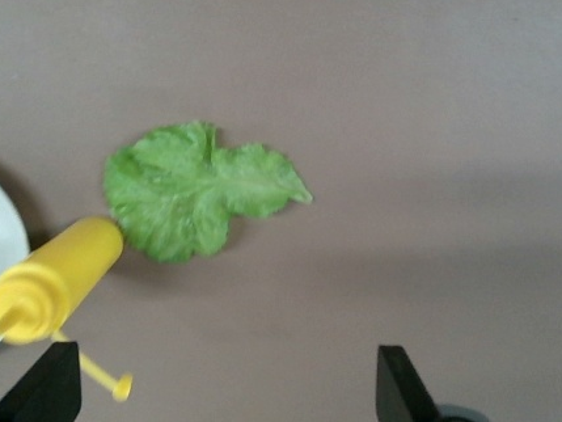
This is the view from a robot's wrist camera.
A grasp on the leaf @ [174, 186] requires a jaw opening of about 9.8 centimeters.
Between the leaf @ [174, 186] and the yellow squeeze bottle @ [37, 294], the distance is 15.3 centimeters.
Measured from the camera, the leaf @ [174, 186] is 42.1 centimeters away.
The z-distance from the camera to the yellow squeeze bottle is 29.2 centimeters.
